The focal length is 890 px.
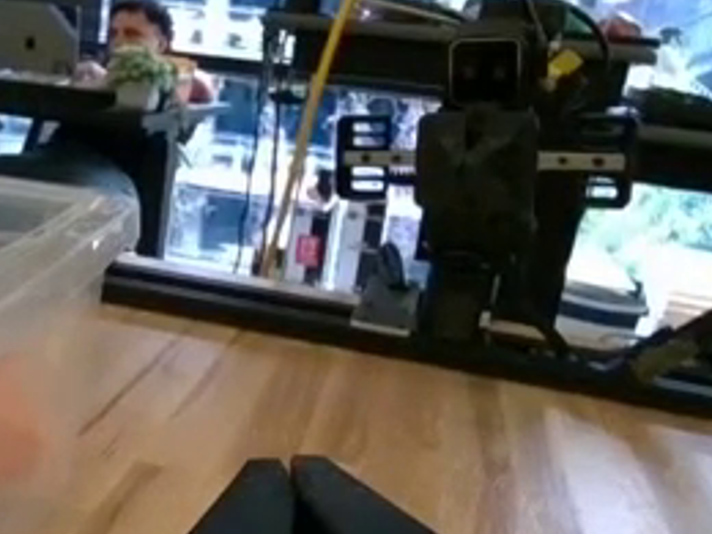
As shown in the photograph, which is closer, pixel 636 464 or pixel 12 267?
pixel 12 267

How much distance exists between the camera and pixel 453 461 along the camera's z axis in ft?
1.929

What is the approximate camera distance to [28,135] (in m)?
2.557

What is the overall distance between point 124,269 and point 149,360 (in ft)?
0.651

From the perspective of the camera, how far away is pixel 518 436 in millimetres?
652

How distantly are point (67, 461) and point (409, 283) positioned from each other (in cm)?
44.7

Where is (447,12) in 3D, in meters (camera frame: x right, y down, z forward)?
(0.105, -0.311, 1.165)

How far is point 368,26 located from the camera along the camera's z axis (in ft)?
3.747

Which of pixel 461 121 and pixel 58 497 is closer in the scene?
pixel 58 497

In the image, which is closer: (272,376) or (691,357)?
(272,376)

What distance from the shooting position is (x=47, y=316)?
30.6 cm

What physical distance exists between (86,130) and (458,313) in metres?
1.996

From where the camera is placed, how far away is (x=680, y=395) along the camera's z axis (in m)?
0.761

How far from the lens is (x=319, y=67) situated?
1.128 m

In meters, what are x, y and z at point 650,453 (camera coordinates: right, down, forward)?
(0.205, 0.134, 0.669)

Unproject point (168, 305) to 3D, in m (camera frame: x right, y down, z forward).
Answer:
(-0.170, 0.035, 0.791)

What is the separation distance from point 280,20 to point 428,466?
75.2 centimetres

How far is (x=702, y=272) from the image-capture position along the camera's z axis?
3390 mm

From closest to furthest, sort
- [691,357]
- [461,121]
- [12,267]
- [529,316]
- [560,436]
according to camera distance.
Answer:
[12,267]
[461,121]
[560,436]
[691,357]
[529,316]

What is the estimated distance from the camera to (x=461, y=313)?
0.768 meters

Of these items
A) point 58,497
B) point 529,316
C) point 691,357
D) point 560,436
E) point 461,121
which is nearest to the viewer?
point 58,497

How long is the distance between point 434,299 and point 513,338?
0.094 m

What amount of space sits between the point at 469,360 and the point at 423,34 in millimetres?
516
